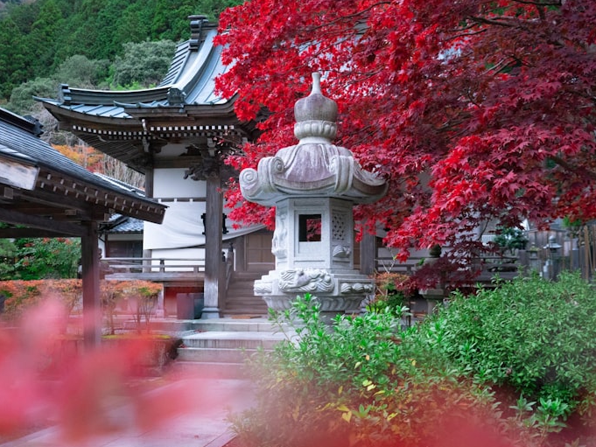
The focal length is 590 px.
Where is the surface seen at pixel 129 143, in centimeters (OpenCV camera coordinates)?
(-366, -175, 1307)

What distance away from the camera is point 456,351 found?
4.08m

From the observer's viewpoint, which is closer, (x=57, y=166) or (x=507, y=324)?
(x=507, y=324)

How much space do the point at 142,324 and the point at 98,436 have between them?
33.4 feet

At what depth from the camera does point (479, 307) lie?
15.1ft

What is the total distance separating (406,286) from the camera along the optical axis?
6.82 m

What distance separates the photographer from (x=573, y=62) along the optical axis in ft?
16.1

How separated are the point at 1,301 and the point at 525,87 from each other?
10.1 m

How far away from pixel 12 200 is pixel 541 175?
595 cm

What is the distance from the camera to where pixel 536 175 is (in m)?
4.69

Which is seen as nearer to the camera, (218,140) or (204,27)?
(218,140)

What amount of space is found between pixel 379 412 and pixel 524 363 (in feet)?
5.48

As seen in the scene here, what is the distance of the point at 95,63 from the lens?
118 ft

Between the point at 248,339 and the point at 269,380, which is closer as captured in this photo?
the point at 269,380

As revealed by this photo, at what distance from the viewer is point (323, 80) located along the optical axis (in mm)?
7219

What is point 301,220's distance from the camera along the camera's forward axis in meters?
5.99

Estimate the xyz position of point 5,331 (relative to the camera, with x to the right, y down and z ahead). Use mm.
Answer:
(-703, 262, 1439)

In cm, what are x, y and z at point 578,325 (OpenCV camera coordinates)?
(198, 72, 414)

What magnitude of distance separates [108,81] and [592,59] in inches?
1324

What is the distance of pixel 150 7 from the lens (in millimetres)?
39653

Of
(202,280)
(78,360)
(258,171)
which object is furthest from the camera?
(202,280)

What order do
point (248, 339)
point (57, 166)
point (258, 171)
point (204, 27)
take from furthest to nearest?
point (204, 27) > point (248, 339) > point (57, 166) > point (258, 171)

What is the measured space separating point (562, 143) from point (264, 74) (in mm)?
3313
